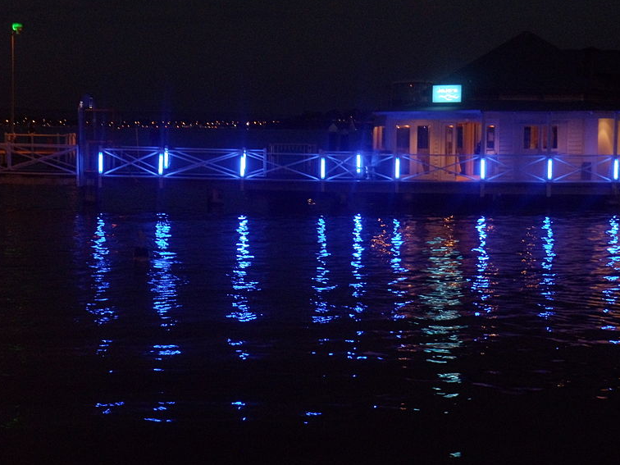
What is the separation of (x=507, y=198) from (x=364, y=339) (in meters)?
23.0

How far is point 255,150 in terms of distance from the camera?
3372 cm

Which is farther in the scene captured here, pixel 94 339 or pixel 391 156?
pixel 391 156

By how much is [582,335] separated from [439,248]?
379 inches

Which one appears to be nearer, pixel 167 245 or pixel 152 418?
pixel 152 418

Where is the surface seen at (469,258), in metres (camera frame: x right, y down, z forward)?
(3.19, 0.52, 19.67)

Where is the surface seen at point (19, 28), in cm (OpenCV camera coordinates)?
(-1202, -845, 4070)

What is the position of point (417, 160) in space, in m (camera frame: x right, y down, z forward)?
(3.81, -2.57, 35.07)

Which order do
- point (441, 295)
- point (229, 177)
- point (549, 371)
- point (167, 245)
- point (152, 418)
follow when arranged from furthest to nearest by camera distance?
point (229, 177), point (167, 245), point (441, 295), point (549, 371), point (152, 418)

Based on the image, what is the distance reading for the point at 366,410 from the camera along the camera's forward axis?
8646mm

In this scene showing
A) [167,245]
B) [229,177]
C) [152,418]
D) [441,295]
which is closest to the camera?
[152,418]

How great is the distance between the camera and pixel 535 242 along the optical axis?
74.7 ft

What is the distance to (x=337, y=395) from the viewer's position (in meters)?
9.11

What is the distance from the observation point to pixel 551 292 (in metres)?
15.3

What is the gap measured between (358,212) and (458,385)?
2338 centimetres

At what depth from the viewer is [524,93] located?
36174 millimetres

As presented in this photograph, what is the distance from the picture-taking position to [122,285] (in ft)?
51.6

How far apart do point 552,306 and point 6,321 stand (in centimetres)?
745

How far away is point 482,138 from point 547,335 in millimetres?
23025

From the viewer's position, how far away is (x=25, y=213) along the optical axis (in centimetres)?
3215

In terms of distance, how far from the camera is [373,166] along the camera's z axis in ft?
111

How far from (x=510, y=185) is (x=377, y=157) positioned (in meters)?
5.11

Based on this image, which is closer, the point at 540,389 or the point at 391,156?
the point at 540,389
